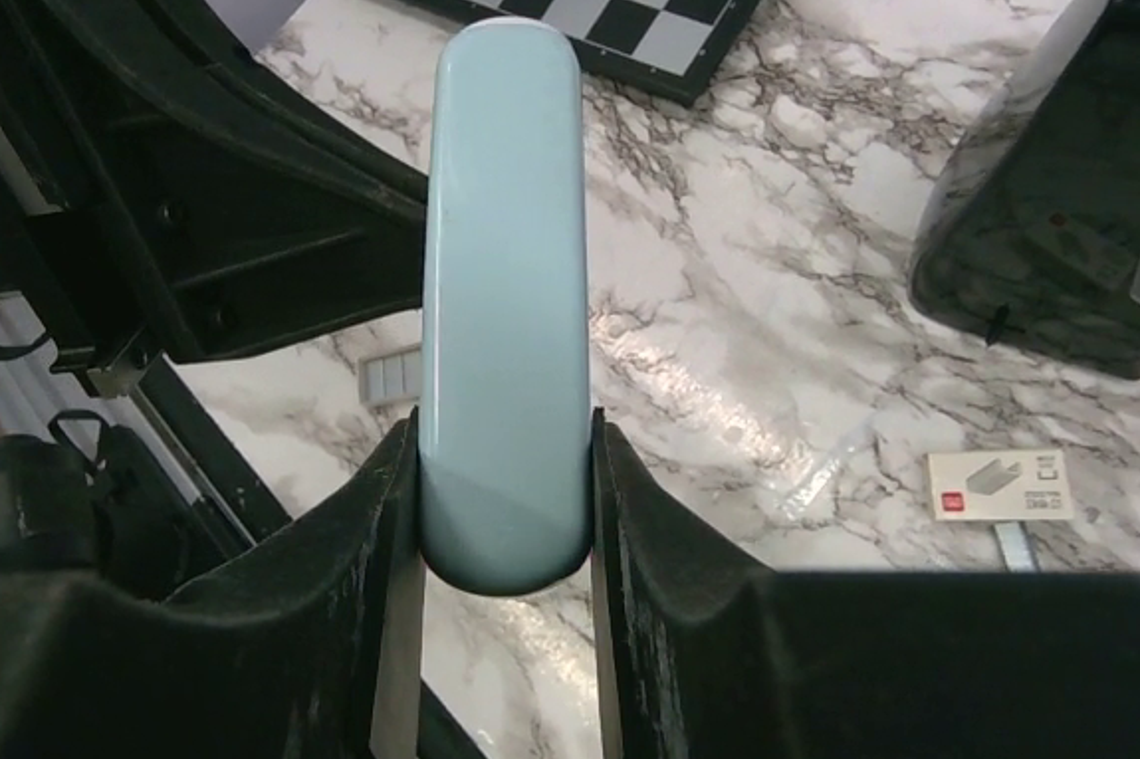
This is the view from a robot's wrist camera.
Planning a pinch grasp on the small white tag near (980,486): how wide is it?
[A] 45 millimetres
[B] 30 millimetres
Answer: [B]
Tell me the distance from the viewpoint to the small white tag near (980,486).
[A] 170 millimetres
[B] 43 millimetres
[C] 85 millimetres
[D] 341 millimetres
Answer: [D]
